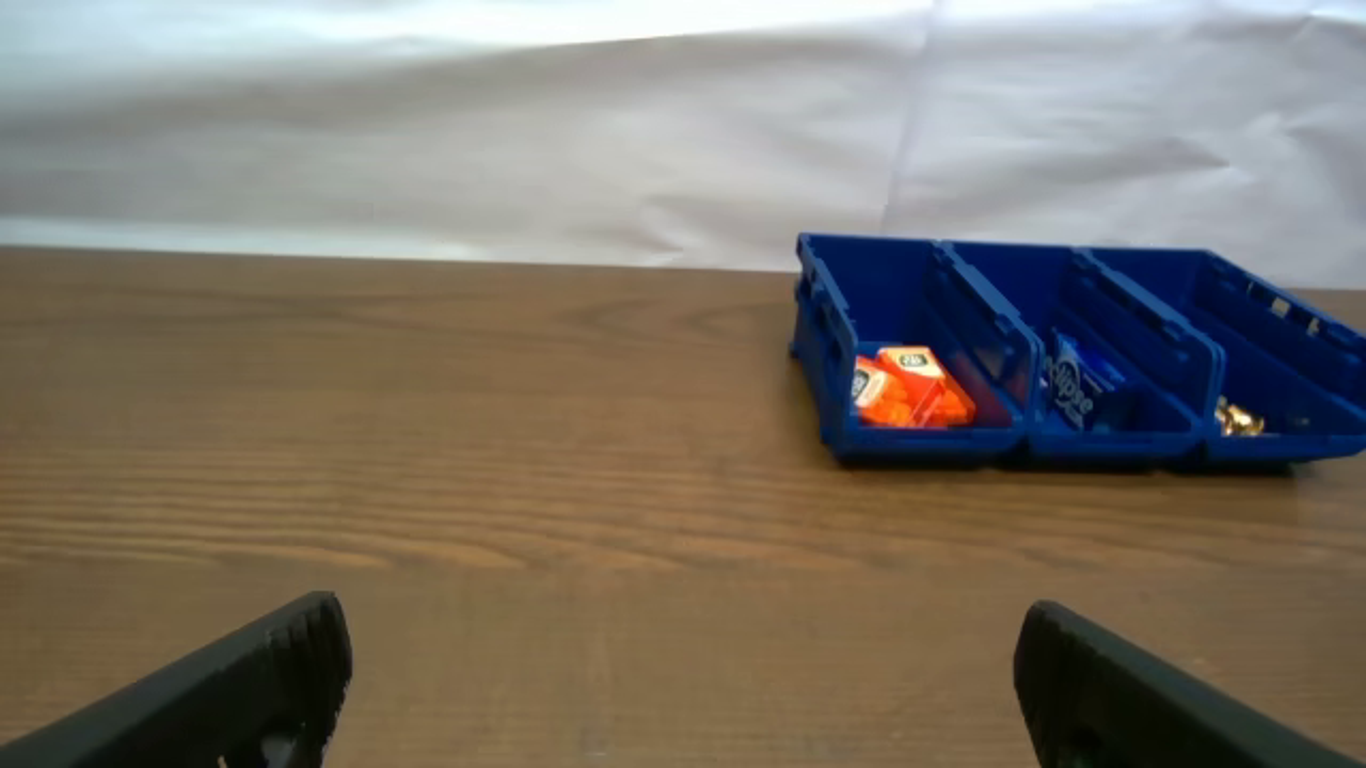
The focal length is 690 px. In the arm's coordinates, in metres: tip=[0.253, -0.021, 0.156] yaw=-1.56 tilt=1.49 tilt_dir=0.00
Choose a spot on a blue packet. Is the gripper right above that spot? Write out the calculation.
Blue packet: pixel (1089, 387)
Where the gripper would land: below the picture
Offset right in the picture ≈ 0.235 m
Offset up in the picture ≈ 0.293 m
Picture right, in the arm's axes = (cos(yaw), sin(yaw)) = (cos(-1.56), sin(-1.56)) = (0.011, -1.000)
Picture up, in the arm's axes = (-sin(yaw), cos(yaw)) = (1.000, 0.011)
Move = offset right × picture right + offset up × picture up = 0.235 × (0.011, -1.000) + 0.293 × (1.000, 0.011) = (0.296, -0.232) m
Goal = tip + move = (0.253, -0.021) + (0.296, -0.232) = (0.549, -0.253) m
Length of the move = √(0.296² + (-0.232)²) = 0.376 m
Lined up (within 0.02 m)? 0.376 ≥ 0.02, so no
